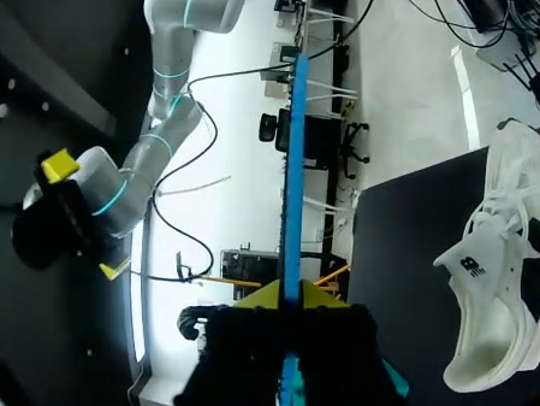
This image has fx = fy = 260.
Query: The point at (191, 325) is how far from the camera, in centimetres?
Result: Looks like 236.3 cm.
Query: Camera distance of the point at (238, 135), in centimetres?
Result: It's roughly 327.0 cm from the lens.
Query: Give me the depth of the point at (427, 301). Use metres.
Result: Depth: 0.354 m.
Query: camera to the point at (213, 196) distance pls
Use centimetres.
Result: Approximately 319.1 cm.
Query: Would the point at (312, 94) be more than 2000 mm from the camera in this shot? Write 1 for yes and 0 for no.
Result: 1
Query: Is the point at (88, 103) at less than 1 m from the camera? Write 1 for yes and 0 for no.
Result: 0
